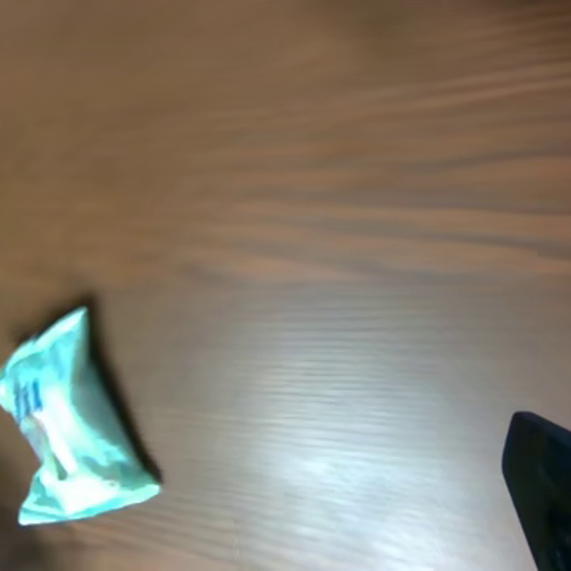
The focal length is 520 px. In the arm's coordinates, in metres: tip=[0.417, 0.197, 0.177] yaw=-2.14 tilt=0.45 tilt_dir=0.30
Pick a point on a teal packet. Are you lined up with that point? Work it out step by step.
Teal packet: pixel (94, 478)
Spot straight below the gripper: (352, 304)
Offset right in the picture: about -0.135 m
Offset up in the picture: about -0.106 m
Picture right, in the arm's axes = (cos(yaw), sin(yaw)) = (cos(-2.14), sin(-2.14)) = (-0.539, -0.842)
Picture up, in the arm's axes = (-sin(yaw), cos(yaw)) = (0.842, -0.539)
Move = offset right * picture right + offset up * picture up = -0.135 * (-0.539, -0.842) + (-0.106) * (0.842, -0.539) = (-0.016, 0.171) m
Target = tip + move = (0.417, 0.197) + (-0.016, 0.171) = (0.401, 0.368) m
Distance to move = sqrt((-0.016)^2 + 0.171^2) = 0.172 m
Lined up (within 0.02 m)? 0.172 >= 0.02, so no
